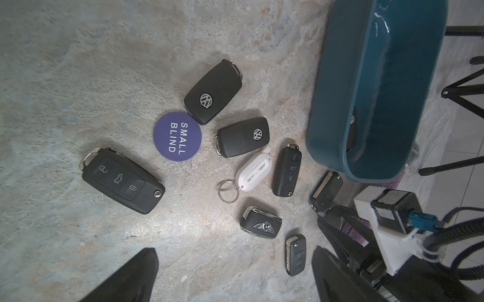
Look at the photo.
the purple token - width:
46 mm
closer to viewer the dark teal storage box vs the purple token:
the purple token
